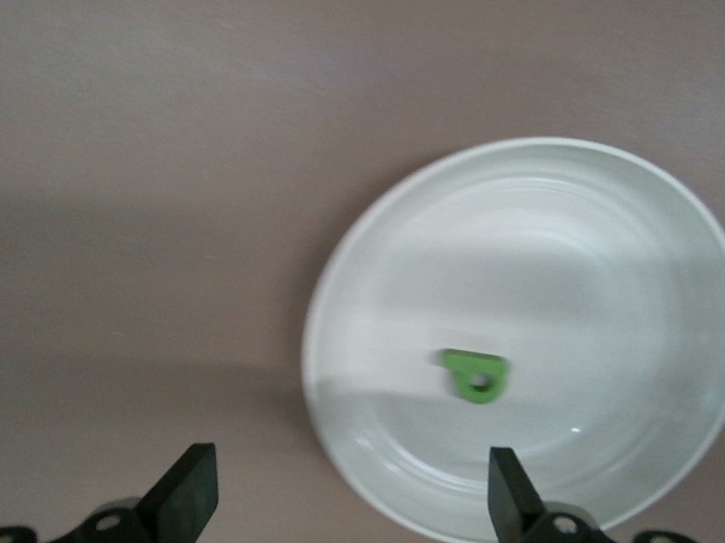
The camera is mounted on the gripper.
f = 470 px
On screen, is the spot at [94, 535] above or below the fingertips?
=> Below.
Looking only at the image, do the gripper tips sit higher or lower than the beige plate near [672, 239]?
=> Lower.
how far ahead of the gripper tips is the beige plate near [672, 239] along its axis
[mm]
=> 47 mm.
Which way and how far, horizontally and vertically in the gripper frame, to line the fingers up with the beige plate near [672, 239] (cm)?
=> Right by 14 cm, up by 8 cm.
